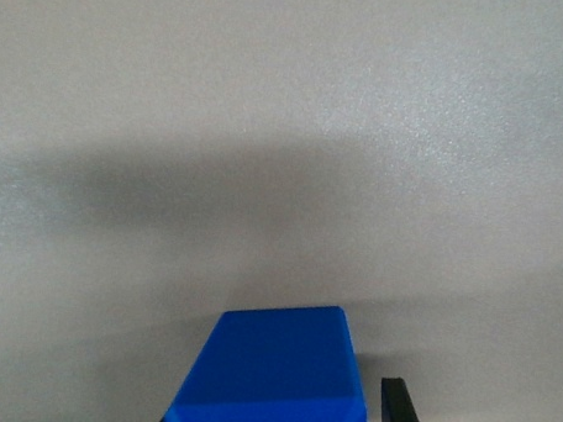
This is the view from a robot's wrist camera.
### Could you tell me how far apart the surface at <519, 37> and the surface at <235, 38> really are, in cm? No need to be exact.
approx 10 cm

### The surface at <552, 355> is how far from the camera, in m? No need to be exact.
The depth is 0.17 m.

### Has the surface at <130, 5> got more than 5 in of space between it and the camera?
yep

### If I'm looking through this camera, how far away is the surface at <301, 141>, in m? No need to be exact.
About 0.17 m from the camera.

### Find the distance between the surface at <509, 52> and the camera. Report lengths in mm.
Maybe 162 mm.

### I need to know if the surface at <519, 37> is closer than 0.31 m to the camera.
yep

